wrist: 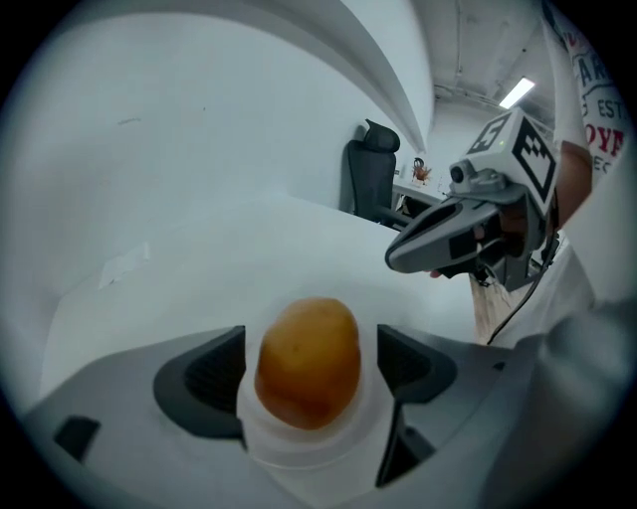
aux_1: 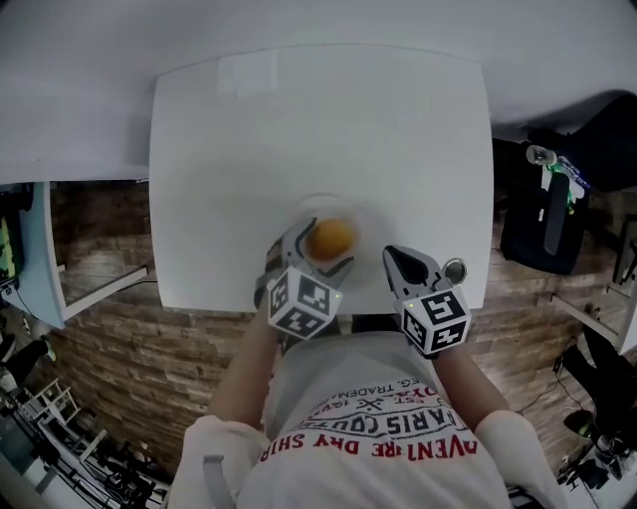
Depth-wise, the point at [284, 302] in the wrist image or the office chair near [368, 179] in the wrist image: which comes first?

the point at [284, 302] in the wrist image

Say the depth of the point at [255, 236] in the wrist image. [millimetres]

about 311 mm

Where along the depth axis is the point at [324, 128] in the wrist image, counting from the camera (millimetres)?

about 529 mm

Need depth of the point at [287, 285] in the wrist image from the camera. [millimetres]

about 219 mm

